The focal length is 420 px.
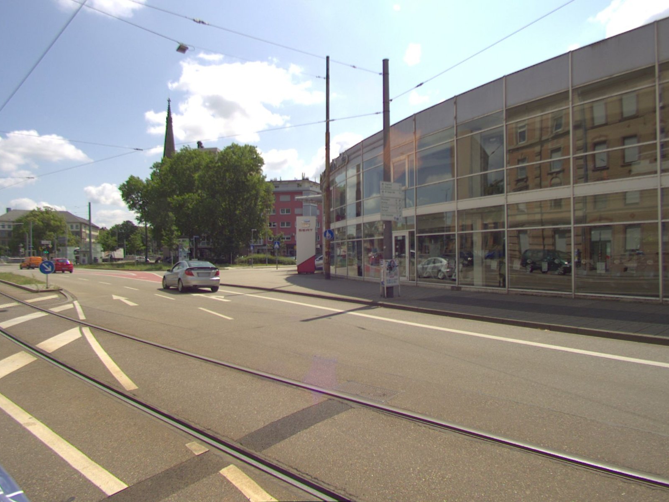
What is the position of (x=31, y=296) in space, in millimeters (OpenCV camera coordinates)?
(-11490, 1698, 15238)

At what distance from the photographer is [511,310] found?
10.8m

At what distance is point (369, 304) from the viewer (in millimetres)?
13140

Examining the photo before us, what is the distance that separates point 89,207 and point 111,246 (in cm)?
1065

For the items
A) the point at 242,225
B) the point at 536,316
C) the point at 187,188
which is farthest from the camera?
the point at 187,188

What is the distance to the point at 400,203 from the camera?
14.2 m

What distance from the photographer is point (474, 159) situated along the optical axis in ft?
53.9

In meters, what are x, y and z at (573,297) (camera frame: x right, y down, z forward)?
(6.95, 1.30, 12.59)

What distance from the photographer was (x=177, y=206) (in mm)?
62858

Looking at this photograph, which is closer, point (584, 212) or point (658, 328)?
point (658, 328)

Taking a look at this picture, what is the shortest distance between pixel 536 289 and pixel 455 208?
4.11m

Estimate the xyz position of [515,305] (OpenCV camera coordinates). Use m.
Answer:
(4.87, 1.43, 11.56)

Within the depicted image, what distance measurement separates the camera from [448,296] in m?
14.2

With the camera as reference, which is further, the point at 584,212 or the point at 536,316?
the point at 584,212

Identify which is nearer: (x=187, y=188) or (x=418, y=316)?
(x=418, y=316)

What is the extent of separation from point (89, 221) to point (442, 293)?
223 ft

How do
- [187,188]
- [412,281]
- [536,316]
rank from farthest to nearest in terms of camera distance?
1. [187,188]
2. [412,281]
3. [536,316]

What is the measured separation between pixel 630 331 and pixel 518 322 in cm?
196

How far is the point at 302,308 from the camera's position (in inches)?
485

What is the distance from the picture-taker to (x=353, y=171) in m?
24.3

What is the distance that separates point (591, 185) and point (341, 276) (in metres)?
14.6

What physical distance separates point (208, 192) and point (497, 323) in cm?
6182

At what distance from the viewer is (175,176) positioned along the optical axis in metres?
70.8
